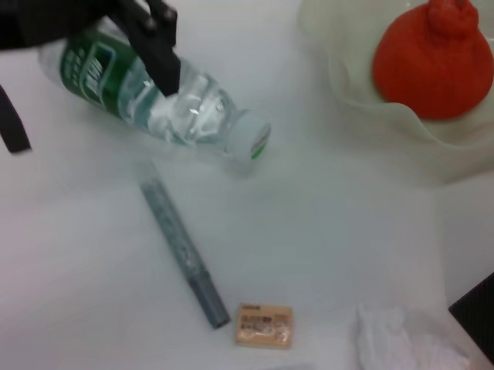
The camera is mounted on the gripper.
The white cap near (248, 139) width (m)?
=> 0.026
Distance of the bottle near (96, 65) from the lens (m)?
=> 0.314
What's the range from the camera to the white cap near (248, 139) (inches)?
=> 11.8
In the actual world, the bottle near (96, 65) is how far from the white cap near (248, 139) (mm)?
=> 113
